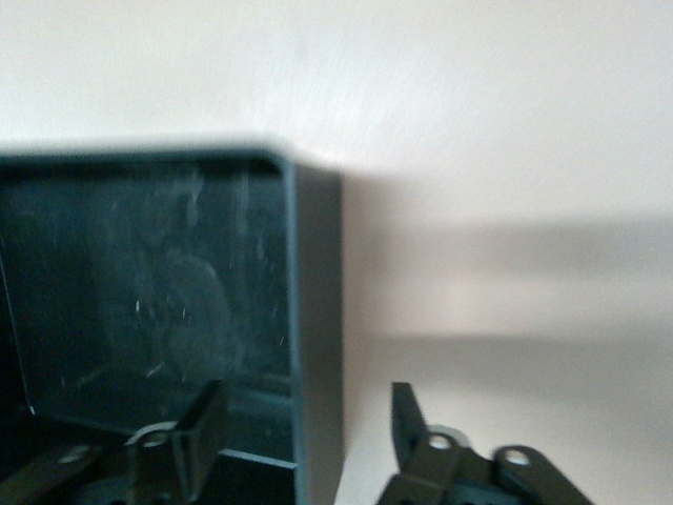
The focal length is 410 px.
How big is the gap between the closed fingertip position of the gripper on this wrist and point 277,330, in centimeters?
10.9

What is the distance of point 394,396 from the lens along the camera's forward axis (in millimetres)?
140

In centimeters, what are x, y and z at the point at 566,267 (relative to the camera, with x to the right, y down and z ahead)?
(12.6, 0.8, 22.5)

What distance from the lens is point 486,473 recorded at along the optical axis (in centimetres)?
10.5

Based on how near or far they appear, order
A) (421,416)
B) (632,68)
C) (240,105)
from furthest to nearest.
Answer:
1. (240,105)
2. (632,68)
3. (421,416)

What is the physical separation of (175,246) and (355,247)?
0.406 feet

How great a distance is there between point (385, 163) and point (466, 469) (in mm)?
172

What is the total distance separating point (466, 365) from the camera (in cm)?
25.0

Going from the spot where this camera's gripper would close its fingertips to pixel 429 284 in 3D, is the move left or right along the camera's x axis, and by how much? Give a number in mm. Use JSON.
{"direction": "right", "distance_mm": 65}

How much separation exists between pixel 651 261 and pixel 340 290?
17.0 cm

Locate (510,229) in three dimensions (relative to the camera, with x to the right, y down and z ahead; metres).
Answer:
(0.096, -0.014, 0.228)

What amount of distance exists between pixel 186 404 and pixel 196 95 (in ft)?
0.718

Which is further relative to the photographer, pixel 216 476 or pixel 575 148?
pixel 216 476

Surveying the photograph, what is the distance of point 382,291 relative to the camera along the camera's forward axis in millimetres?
254

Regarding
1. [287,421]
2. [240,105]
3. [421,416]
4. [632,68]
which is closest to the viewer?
[421,416]

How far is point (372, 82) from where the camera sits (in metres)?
0.232

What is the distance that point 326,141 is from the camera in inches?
9.62

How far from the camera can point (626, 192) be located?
21.0cm

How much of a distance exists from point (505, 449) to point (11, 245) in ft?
1.211

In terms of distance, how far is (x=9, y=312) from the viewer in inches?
12.95

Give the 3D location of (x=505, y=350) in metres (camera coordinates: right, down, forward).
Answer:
(0.099, 0.058, 0.242)

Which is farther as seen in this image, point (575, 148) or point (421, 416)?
point (575, 148)

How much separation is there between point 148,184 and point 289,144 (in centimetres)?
10.1

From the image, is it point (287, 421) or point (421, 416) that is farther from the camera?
point (287, 421)

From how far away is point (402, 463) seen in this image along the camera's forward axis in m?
0.117

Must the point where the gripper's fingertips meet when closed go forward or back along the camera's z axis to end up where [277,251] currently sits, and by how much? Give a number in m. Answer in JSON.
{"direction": "forward", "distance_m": 0.093}

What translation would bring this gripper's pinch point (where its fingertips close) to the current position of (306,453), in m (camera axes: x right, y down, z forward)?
(-0.004, 0.028, 0.014)
